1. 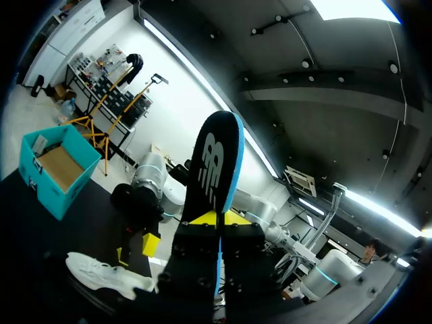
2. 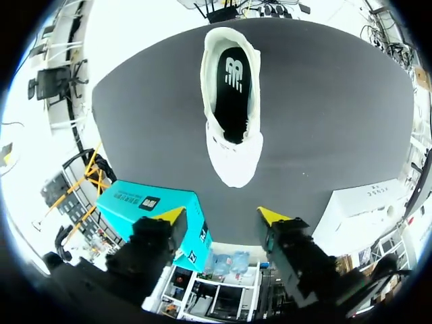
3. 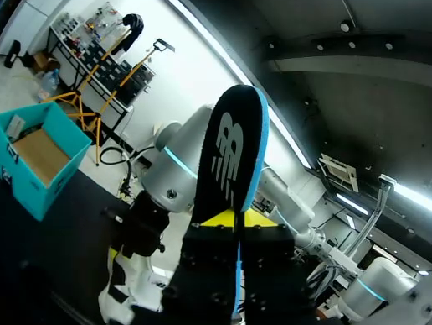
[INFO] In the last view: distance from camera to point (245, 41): 2.82 m
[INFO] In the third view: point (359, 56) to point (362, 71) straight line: 0.22 m
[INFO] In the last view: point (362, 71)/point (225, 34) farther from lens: point (225, 34)
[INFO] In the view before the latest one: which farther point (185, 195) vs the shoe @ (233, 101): point (185, 195)
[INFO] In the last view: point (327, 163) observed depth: 4.02 m
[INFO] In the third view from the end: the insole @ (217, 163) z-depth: 0.12 m
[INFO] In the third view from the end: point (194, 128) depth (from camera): 3.41 m
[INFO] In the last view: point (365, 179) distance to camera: 3.46 m
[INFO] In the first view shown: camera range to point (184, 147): 3.43 m
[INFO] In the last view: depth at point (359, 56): 1.28 m
